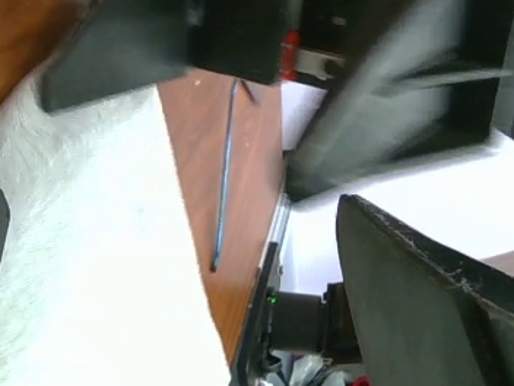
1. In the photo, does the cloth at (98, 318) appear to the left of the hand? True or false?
true
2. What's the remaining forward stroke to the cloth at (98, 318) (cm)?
1.4 centimeters
